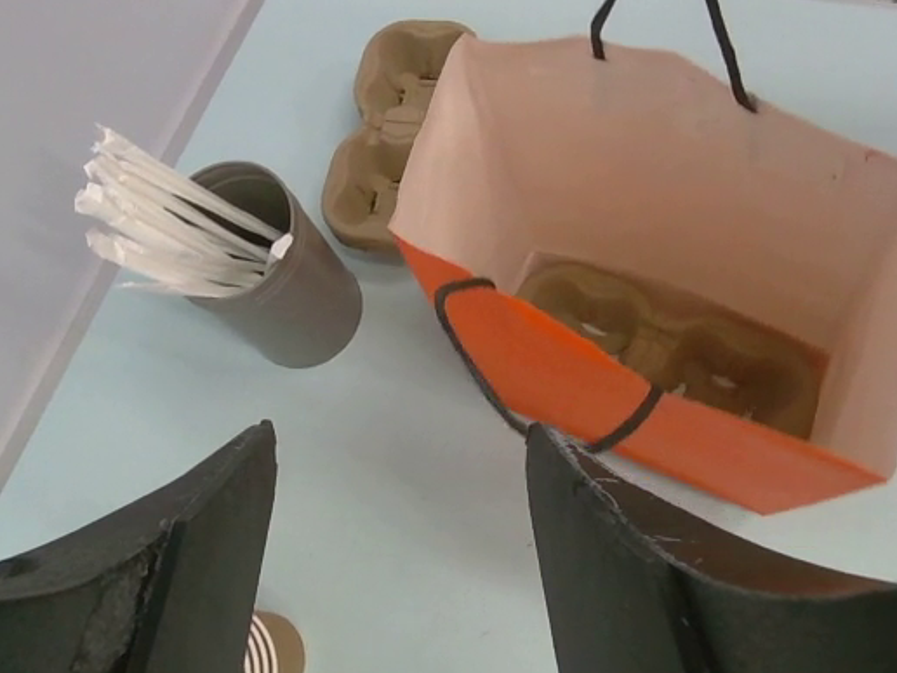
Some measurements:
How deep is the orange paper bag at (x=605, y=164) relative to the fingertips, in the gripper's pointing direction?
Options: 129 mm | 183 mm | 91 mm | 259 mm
259 mm
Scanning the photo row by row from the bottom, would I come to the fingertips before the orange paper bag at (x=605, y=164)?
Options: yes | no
yes
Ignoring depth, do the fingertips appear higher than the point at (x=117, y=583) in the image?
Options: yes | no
yes
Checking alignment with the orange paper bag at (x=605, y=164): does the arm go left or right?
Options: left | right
right
